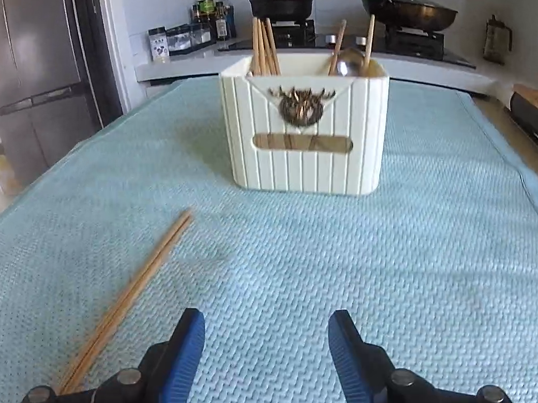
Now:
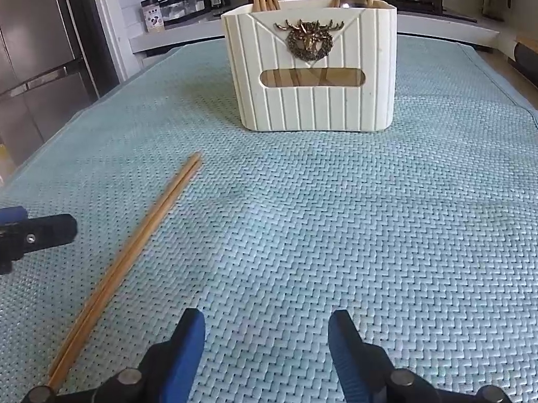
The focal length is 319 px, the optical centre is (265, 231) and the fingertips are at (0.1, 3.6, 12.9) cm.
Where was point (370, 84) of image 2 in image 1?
[357, 152]
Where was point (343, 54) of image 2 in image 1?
[333, 122]
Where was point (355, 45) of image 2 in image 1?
[345, 114]
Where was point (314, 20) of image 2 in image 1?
[307, 88]
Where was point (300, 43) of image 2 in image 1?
[292, 110]
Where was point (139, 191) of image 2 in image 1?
[134, 242]
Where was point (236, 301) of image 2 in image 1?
[214, 362]
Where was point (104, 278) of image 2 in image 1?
[99, 325]
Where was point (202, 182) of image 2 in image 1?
[191, 240]
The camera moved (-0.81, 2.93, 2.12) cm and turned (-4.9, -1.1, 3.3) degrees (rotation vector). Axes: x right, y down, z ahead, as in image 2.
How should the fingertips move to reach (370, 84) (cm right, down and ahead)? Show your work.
Match in image 1: (357, 152)
Lens distortion: too large to triangulate
Depth by eye ≈ 25.6 cm
Right of the camera ≈ 9.5 cm
Down from the camera ≈ -13.3 cm
Offset = (right, down, depth) - fingertips = (9.5, -13.3, 25.6) - (0.1, 3.6, 12.9) = (9.4, -16.9, 12.7) cm
Between the fingers? no
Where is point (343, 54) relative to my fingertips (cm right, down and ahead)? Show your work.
Match in image 1: (333, 122)
Lens distortion: too large to triangulate
Depth by eye ≈ 24.0 cm
Right of the camera ≈ 6.8 cm
Down from the camera ≈ -15.4 cm
Offset = (right, down, depth) - fingertips = (6.8, -15.4, 24.0) - (0.1, 3.6, 12.9) = (6.7, -19.0, 11.1) cm
Between the fingers? no
